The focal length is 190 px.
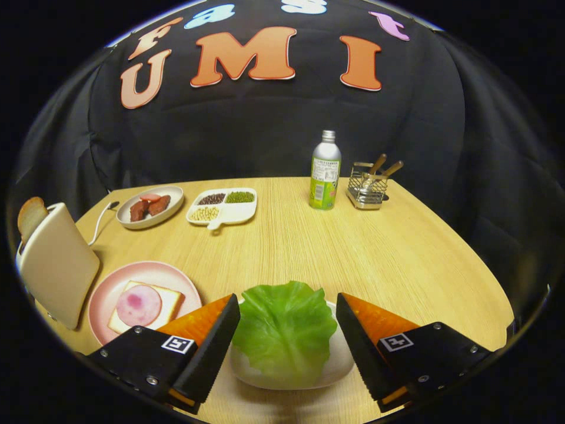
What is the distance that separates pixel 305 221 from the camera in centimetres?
39.7

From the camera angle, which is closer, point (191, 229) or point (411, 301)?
point (411, 301)

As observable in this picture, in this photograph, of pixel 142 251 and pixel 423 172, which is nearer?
pixel 142 251

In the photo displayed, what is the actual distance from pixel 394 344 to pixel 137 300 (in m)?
0.277

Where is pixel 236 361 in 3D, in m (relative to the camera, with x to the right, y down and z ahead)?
(-0.048, 0.167, 0.129)

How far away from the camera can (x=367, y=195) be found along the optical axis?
0.417m

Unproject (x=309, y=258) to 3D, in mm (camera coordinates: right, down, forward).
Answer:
(42, 85, 296)

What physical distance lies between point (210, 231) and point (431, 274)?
16.43 inches

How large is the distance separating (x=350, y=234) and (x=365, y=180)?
15.1cm

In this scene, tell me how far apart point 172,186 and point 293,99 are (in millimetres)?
491

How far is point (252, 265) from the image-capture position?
0.284 metres

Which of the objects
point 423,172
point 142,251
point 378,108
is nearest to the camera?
point 142,251

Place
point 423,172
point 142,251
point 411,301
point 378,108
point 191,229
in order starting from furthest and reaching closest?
point 423,172, point 378,108, point 191,229, point 142,251, point 411,301

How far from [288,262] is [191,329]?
0.217m

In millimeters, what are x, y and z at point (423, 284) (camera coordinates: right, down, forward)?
(220, 128, 221)

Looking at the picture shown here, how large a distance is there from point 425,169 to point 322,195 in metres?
0.582

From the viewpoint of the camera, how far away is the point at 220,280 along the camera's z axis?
0.254m

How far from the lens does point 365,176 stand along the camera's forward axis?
1.283 feet

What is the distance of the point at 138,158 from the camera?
26.00 inches

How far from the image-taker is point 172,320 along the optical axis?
0.170 metres

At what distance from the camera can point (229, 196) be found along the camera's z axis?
1.532ft

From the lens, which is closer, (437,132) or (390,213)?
(390,213)

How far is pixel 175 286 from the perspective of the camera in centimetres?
22.1
